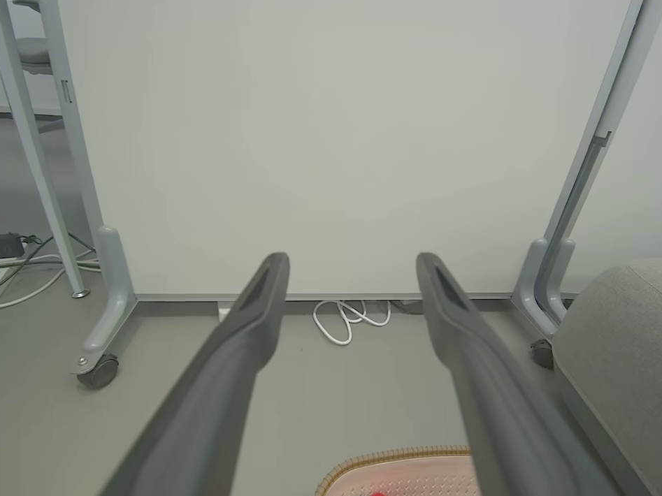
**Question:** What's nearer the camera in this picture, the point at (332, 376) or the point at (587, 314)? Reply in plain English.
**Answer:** Of the point at (587, 314) and the point at (332, 376), the one nearer the lens is the point at (587, 314).

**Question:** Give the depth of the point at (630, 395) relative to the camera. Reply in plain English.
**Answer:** Along the camera's viewing axis, the point at (630, 395) is 440 millimetres out.

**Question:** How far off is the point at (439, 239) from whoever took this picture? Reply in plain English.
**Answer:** Relative to the camera, the point at (439, 239) sits at a depth of 758 millimetres.

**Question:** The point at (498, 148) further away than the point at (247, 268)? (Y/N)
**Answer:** N.

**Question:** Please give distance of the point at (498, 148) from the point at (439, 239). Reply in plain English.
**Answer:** The segment joining the point at (498, 148) and the point at (439, 239) has a length of 229 millimetres.

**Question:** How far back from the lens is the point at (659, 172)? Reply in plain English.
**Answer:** The point at (659, 172) sits 693 millimetres from the camera.

